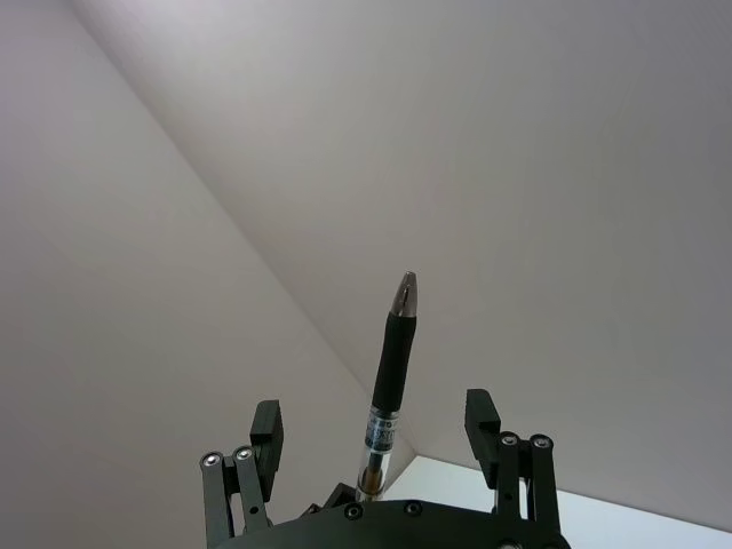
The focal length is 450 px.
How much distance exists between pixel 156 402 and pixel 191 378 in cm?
6.4

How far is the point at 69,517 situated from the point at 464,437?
1.943ft

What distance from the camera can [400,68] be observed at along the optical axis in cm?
35.2

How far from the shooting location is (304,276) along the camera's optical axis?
765 mm

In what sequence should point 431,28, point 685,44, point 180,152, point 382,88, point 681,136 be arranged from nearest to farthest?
point 685,44 → point 681,136 → point 431,28 → point 382,88 → point 180,152

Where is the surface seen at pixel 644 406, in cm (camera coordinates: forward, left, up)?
(38.6, -24.4, -11.4)

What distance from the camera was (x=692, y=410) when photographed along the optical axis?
35.1 cm

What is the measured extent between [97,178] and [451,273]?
59.7 centimetres

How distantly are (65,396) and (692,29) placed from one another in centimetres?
80.0

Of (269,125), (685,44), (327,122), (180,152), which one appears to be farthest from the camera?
(180,152)

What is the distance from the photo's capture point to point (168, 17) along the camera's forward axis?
56.4 cm

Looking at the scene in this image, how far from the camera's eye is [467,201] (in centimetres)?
38.9

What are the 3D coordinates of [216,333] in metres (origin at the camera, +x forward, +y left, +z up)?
(0.781, 0.253, -0.102)

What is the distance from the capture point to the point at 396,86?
0.37 m

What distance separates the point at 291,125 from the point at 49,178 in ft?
1.44

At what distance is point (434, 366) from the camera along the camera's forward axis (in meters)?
0.64

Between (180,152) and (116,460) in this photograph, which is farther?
(180,152)

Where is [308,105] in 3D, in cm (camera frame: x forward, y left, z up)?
(46.9, 5.7, 17.7)

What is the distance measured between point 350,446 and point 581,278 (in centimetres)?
65.2

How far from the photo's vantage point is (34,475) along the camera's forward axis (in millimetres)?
626

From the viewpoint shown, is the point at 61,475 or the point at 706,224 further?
the point at 61,475

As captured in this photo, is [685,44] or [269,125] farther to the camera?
[269,125]

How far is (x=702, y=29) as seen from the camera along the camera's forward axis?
0.691ft
